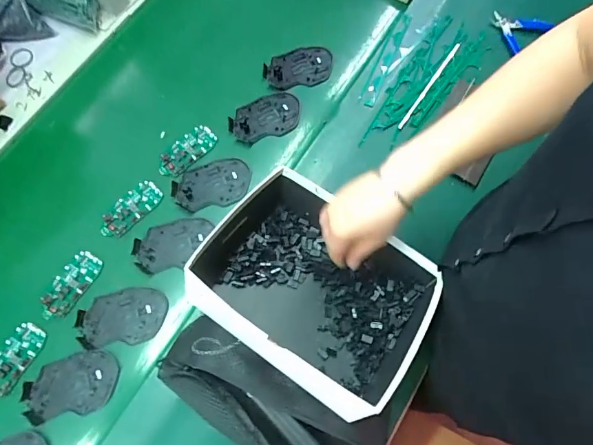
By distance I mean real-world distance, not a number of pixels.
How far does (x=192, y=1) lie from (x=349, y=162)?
0.46m

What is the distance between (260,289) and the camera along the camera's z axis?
508mm

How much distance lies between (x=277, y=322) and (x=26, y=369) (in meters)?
0.33

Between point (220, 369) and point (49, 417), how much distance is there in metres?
0.24

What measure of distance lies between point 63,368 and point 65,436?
8.1 centimetres

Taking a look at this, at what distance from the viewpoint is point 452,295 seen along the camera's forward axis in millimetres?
411

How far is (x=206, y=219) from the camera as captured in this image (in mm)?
580

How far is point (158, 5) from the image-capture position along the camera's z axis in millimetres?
720

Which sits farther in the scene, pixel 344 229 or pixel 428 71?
pixel 428 71

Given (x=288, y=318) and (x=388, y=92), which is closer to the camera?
(x=288, y=318)

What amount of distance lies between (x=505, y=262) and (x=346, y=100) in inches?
16.48

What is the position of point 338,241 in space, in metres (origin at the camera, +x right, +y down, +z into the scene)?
(0.044, 0.020, 0.422)

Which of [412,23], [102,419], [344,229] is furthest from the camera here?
[412,23]

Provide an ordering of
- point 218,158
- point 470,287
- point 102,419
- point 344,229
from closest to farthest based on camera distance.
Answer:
point 470,287
point 344,229
point 102,419
point 218,158

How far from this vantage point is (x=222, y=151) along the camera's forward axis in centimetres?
61.2

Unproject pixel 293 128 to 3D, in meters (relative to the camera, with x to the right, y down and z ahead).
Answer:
(-0.005, -0.144, 0.618)

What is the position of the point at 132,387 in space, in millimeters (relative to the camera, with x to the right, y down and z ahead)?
(-207, 208, 510)

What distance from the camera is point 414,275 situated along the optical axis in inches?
20.10

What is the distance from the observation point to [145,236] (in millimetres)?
569

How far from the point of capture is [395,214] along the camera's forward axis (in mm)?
399

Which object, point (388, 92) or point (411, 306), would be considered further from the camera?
point (388, 92)

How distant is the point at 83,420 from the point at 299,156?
45.0 cm

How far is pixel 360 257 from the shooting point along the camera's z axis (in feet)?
1.47
